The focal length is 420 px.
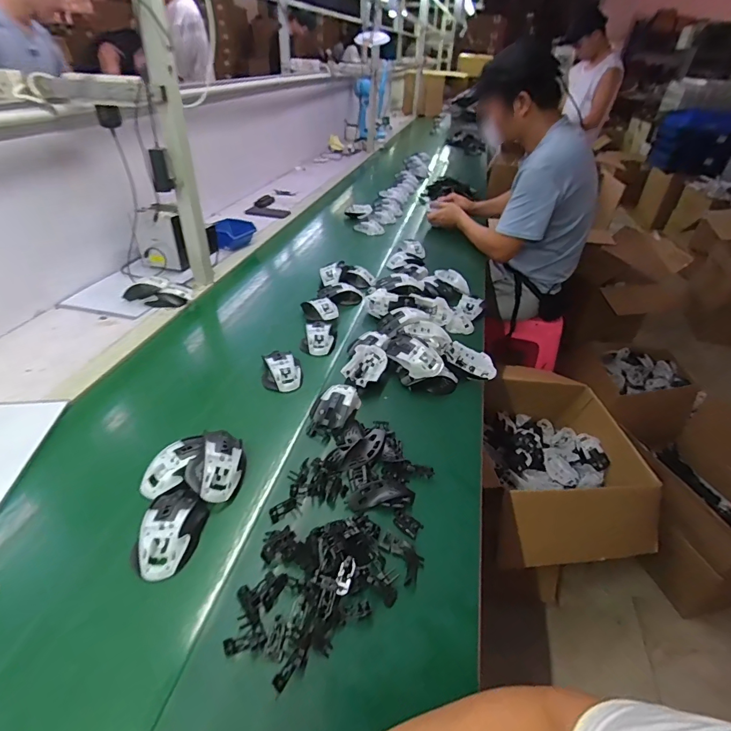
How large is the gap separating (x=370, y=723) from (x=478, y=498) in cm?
29.8

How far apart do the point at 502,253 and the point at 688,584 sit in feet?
3.35

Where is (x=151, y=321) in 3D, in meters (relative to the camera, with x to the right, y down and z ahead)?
(-0.464, -0.096, 0.923)

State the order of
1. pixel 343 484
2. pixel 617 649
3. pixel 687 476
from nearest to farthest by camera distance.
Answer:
1. pixel 343 484
2. pixel 617 649
3. pixel 687 476

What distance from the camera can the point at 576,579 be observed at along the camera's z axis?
119.1cm

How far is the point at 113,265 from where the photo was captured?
107.1 centimetres

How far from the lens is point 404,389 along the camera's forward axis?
31.48 inches

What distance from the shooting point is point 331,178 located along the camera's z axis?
1978 mm

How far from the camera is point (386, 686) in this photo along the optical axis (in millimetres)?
444

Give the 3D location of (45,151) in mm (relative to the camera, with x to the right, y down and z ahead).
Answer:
(-676, -452, 896)

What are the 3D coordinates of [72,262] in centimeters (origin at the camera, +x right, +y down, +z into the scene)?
(-69.3, -24.4, 100.3)

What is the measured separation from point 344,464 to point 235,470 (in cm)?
15.9

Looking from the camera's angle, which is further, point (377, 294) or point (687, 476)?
point (687, 476)

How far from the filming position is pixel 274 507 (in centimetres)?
57.6

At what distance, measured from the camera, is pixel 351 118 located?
8.259 ft

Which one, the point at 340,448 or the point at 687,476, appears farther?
the point at 687,476

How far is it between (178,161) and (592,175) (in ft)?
3.51

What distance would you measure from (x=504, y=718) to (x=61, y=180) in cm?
121.0

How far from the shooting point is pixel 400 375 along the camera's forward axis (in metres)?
0.82

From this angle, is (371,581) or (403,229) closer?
(371,581)

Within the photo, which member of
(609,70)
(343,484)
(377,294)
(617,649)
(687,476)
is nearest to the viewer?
(343,484)

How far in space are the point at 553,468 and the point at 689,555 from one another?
1.184 ft

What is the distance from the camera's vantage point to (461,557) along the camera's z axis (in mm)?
545
